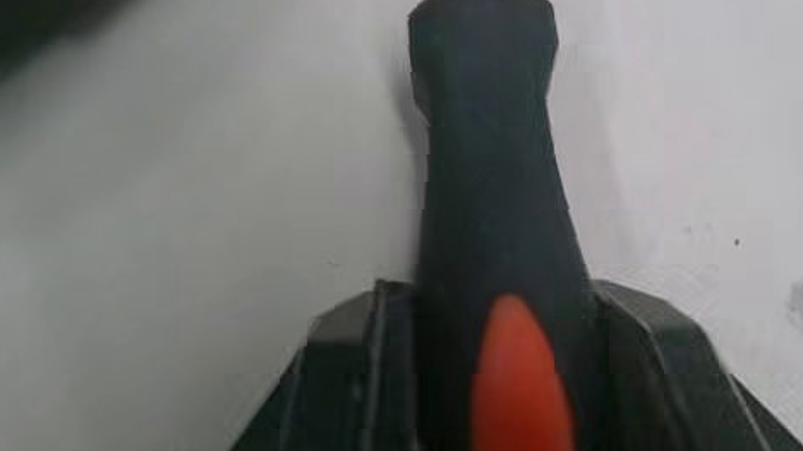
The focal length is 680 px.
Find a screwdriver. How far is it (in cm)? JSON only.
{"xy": [510, 383], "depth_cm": 7.6}
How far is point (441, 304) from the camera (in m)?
0.084
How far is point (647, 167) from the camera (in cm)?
11.0
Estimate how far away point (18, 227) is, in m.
0.108
